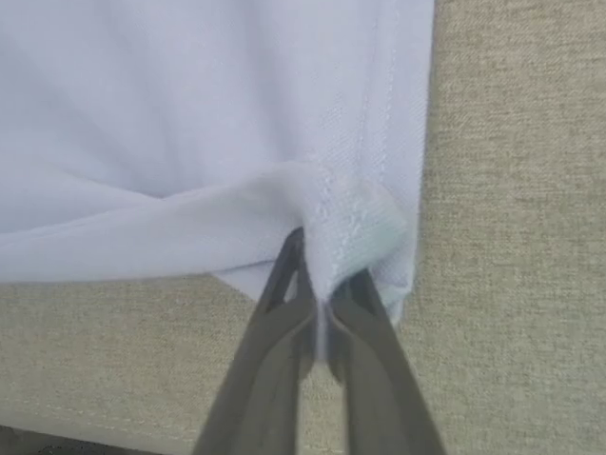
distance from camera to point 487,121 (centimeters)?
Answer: 13.5
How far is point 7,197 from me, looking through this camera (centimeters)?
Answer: 19.5
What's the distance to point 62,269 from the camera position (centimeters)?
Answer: 18.6
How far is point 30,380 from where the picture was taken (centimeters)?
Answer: 22.4
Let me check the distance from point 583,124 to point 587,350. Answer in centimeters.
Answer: 6.4
